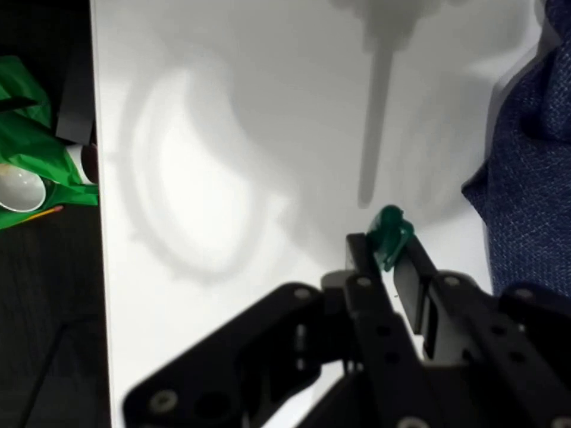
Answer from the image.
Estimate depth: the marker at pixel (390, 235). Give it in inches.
6.2 in.
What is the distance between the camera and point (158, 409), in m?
It's 0.082 m away.
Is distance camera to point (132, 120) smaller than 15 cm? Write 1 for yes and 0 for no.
0
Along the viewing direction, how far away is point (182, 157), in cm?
Close to 29.5 cm.
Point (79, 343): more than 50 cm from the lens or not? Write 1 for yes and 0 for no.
1
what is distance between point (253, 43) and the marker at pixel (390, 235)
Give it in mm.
174 mm
